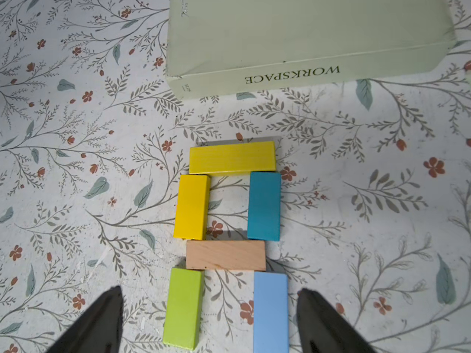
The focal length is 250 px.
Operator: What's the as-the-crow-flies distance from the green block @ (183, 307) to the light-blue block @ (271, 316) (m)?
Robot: ~0.079 metres
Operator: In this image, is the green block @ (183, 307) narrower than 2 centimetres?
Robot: nope
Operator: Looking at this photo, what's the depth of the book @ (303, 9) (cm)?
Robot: ~25.9 centimetres
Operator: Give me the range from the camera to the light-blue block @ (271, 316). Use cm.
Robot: ~21.3 centimetres
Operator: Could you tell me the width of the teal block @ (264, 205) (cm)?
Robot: ~3.0 centimetres
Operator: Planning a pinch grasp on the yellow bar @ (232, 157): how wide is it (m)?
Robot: ~0.031 metres
